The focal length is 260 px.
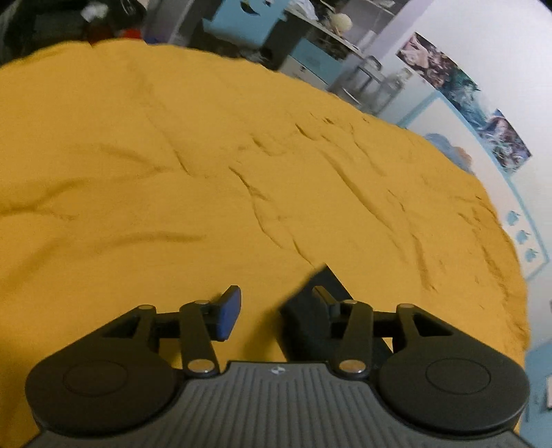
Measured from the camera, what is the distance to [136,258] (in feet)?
0.478

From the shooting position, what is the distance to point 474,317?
0.521m

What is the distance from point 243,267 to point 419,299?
1.120ft

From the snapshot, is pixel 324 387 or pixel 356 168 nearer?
pixel 324 387

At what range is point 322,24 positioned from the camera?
1.353 m

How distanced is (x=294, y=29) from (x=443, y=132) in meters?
1.262

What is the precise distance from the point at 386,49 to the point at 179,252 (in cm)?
201.9

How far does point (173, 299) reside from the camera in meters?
0.149

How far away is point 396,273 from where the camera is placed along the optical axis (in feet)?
1.222

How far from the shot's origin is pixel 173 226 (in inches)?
7.02

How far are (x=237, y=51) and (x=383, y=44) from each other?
106.1 cm

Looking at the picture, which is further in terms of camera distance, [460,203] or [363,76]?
[363,76]

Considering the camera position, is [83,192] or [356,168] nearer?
[83,192]

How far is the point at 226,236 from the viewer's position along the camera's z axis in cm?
20.9

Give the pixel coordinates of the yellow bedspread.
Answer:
(172, 155)

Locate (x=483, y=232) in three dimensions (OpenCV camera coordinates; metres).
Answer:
(1.064, 0.013, 1.005)

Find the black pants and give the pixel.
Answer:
[304, 310]

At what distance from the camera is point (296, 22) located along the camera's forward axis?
1393 millimetres

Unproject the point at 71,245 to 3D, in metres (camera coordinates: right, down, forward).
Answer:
(-0.119, 0.009, 0.117)
